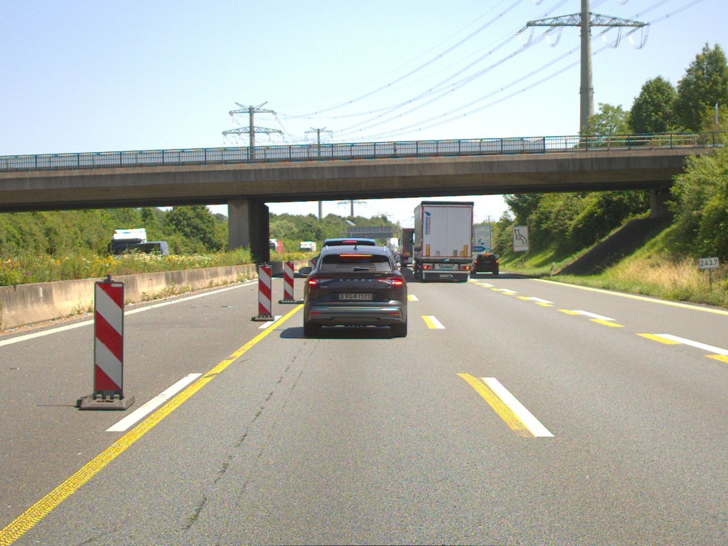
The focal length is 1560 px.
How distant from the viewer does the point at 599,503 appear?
933 cm

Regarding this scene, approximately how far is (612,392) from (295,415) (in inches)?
168

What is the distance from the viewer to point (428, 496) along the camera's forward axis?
9723mm

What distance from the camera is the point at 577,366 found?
2090 cm

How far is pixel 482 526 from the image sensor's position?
866cm

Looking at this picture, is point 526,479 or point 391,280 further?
point 391,280

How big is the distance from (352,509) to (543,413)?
5826 millimetres

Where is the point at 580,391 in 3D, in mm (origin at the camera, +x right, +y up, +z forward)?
(2340, -1278, 16848)

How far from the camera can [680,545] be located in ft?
26.5

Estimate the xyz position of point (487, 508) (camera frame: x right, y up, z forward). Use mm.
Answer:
(733, -1388, 9242)

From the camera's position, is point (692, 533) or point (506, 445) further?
point (506, 445)

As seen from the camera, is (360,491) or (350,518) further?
(360,491)

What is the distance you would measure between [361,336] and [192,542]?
19053 mm

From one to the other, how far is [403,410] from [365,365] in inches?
221

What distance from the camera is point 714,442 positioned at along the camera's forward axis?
12.6 m

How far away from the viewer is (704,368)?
67.1 feet

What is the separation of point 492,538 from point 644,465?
3.15 meters

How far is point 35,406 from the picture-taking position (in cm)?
1482

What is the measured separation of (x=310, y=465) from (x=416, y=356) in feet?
37.7

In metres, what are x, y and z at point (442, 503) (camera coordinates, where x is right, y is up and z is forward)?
(0.47, -1.36, 9.31)

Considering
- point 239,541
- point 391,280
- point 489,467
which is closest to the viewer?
point 239,541

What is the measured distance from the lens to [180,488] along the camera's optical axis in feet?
32.4

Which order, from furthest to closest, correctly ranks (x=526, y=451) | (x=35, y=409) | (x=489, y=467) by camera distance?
(x=35, y=409)
(x=526, y=451)
(x=489, y=467)
